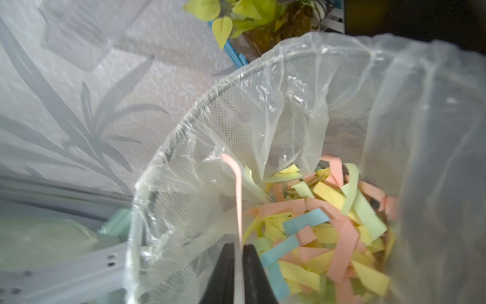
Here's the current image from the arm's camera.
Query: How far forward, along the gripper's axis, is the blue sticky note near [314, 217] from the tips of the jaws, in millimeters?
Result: ~125 millimeters
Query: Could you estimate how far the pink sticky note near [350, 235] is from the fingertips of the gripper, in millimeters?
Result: ~209 millimeters
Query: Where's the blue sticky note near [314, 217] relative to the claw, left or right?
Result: right
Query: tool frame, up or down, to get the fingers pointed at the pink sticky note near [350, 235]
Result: down
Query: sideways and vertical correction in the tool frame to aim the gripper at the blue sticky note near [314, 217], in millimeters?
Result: right by 114 millimeters / down by 106 millimeters
